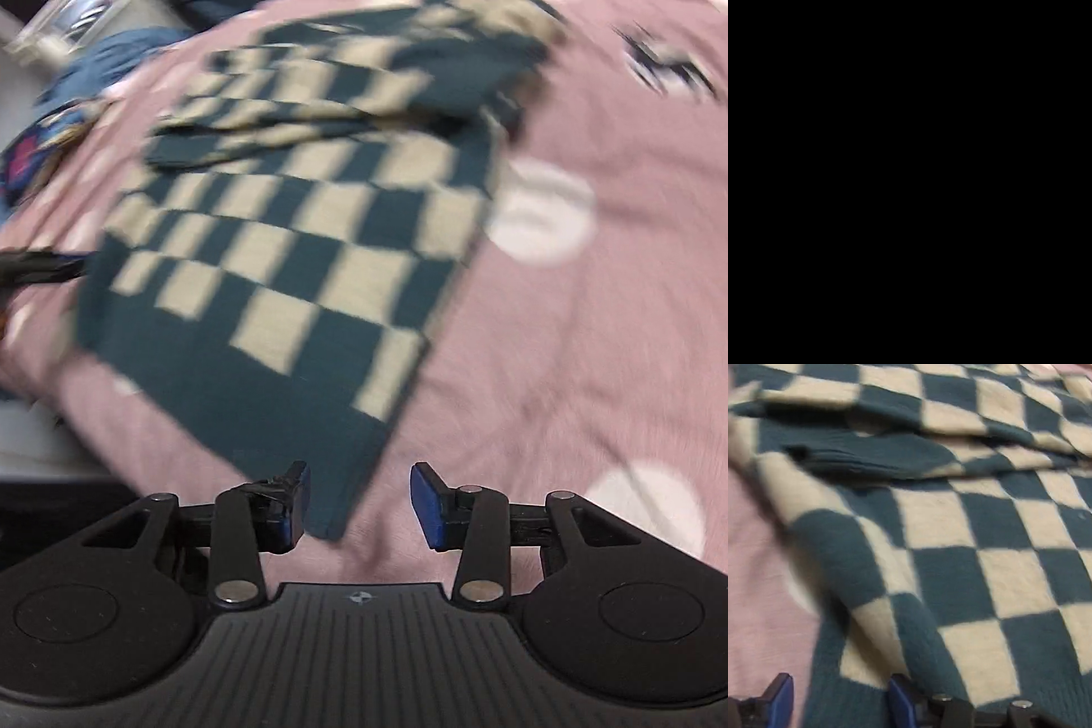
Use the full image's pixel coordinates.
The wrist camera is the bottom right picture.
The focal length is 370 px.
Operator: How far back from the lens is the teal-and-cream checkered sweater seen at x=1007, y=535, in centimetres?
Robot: Roughly 26.7 centimetres from the viewpoint.
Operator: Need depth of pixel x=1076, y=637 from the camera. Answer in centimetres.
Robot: Roughly 23.4 centimetres from the viewpoint.
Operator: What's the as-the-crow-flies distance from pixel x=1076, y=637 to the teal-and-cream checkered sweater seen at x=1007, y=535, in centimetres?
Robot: Around 8.9 centimetres.
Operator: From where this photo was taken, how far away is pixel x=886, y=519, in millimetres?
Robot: Roughly 232 millimetres.
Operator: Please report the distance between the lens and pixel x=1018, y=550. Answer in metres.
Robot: Pixel x=1018, y=550 sits about 0.262 metres away.
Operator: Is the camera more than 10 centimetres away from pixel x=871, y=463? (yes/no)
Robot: Yes.
